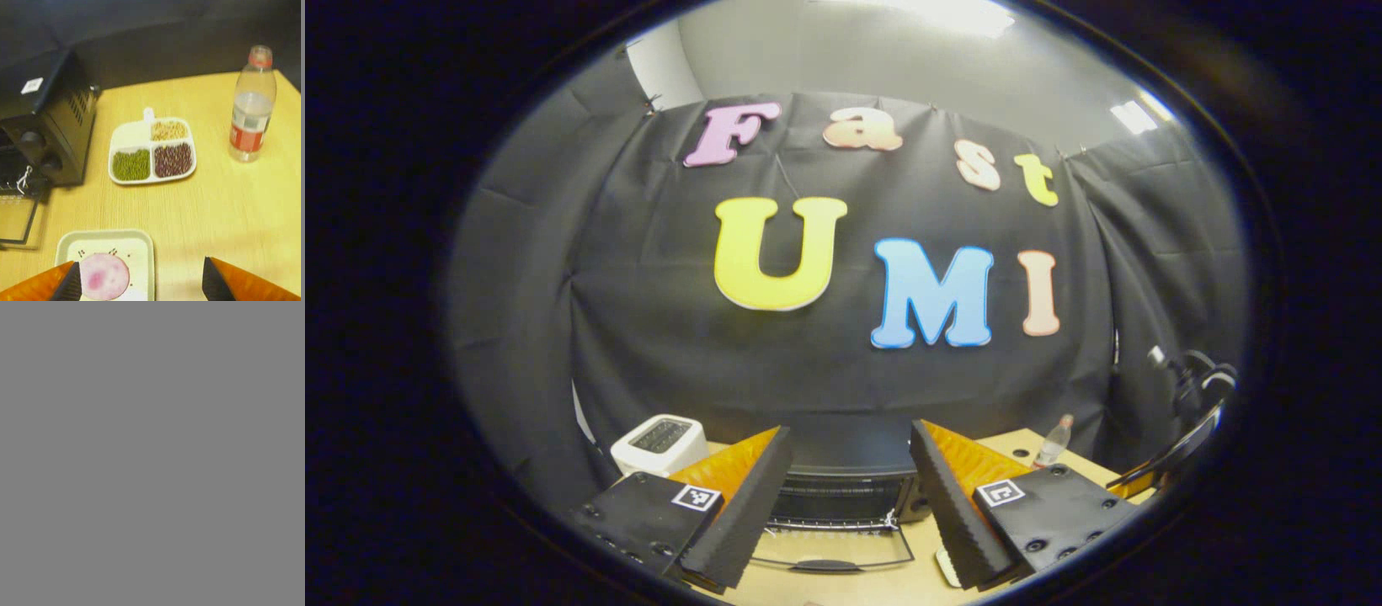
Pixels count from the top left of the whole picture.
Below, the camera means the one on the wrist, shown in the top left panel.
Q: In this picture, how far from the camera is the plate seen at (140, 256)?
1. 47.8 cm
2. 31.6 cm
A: 2
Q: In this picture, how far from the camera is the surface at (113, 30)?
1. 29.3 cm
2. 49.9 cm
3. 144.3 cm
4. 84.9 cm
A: 2
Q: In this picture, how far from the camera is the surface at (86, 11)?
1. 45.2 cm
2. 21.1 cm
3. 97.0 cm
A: 1
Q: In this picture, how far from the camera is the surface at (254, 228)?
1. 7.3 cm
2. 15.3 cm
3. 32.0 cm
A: 3
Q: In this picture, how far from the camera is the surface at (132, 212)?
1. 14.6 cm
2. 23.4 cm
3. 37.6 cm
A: 3
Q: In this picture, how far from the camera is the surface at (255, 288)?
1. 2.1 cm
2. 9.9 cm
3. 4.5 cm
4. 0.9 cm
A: 2
